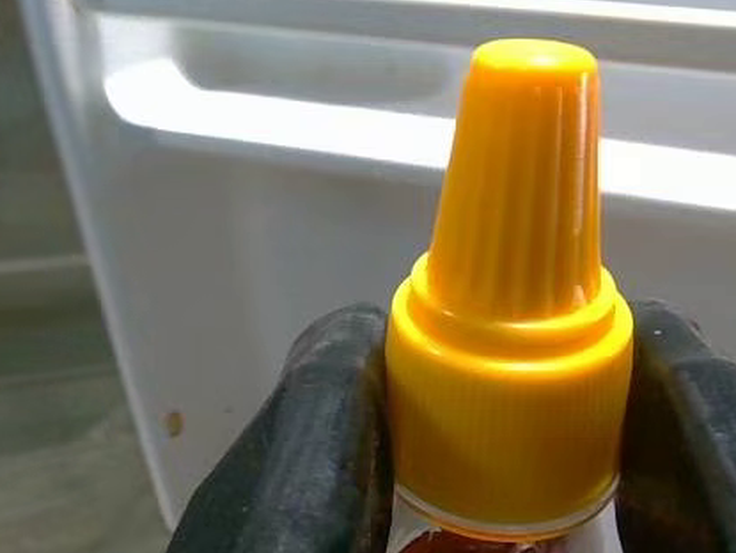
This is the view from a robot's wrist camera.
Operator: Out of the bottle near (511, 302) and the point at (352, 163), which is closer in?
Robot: Depth-wise, of the bottle near (511, 302) and the point at (352, 163), the nearer is the bottle near (511, 302).
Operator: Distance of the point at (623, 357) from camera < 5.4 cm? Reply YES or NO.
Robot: NO
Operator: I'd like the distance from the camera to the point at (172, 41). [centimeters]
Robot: The estimated depth of the point at (172, 41) from the camera is 26.6 cm.
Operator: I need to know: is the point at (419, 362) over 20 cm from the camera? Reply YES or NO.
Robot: NO
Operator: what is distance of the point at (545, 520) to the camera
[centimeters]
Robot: In this image, the depth of the point at (545, 520) is roughly 7.8 cm.
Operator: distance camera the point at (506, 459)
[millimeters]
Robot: Looking through the camera, the point at (506, 459) is about 74 mm away.
